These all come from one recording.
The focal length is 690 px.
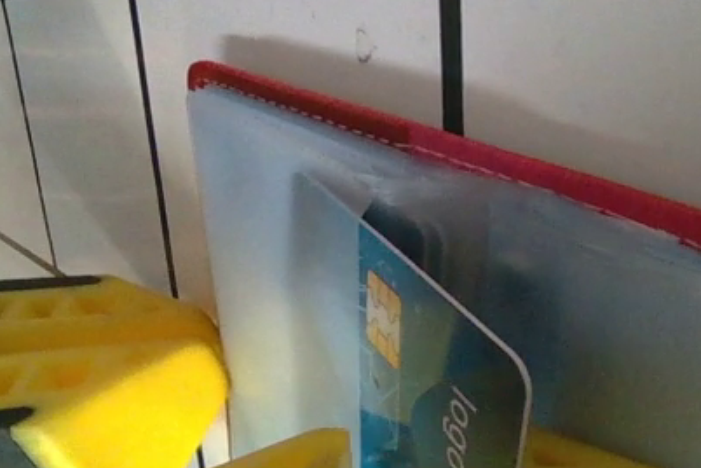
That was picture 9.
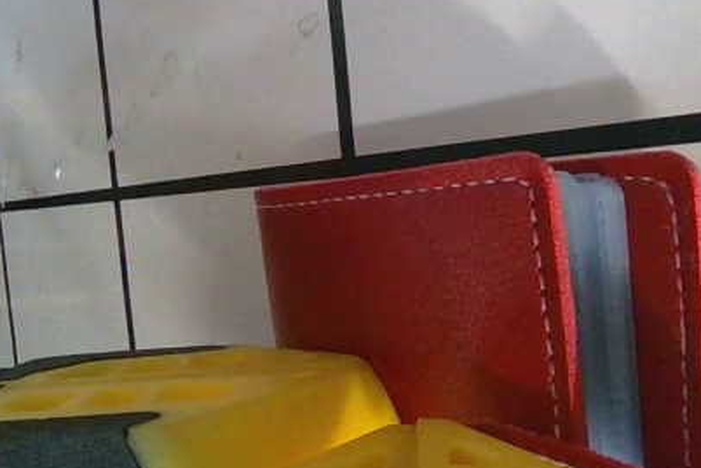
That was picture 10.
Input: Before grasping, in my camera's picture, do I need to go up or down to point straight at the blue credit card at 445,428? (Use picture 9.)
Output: up
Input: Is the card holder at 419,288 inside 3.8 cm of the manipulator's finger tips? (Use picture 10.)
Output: Yes.
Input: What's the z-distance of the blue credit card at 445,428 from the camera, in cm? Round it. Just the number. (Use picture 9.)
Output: 8
